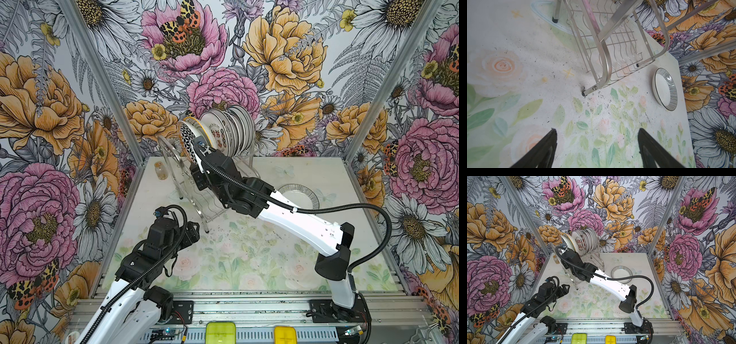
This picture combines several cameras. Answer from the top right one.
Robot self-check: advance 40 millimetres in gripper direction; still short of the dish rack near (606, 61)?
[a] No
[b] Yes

[b]

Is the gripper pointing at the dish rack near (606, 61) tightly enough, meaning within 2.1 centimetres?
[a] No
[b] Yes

[a]

